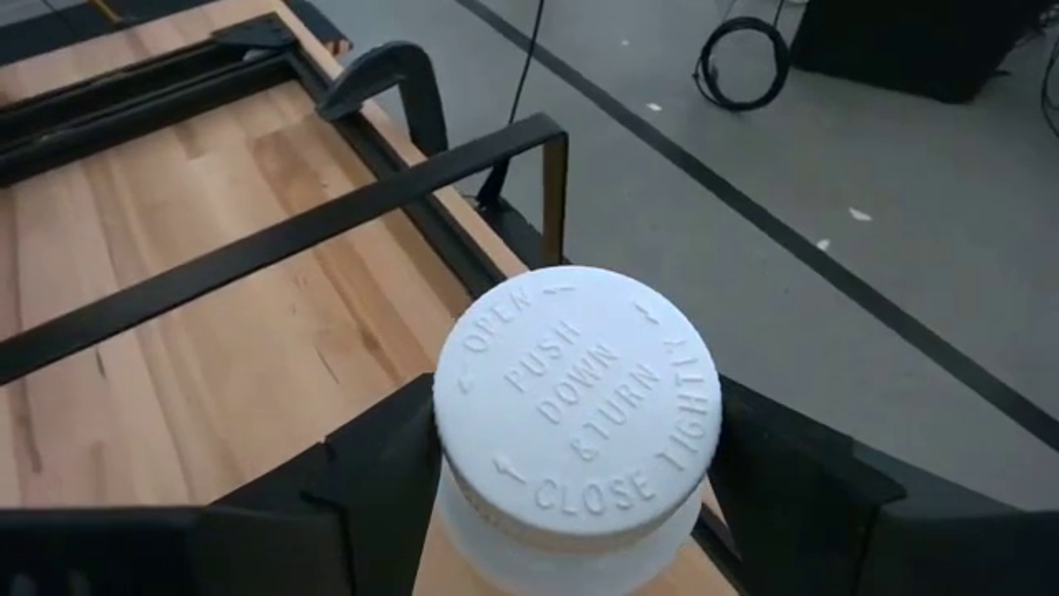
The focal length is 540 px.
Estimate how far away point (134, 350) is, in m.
0.320
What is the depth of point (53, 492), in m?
0.273
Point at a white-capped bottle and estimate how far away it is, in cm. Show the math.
Pixel: (578, 406)
Endpoints: (439, 431), (720, 431)
Apparent size = 720 - 439 = 281 px
Actual size ≈ 4.7 cm
Depth = focal length * actual size / apparent size = 540 * 4.7 / 281 = 9.0 cm
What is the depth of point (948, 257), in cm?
139.8
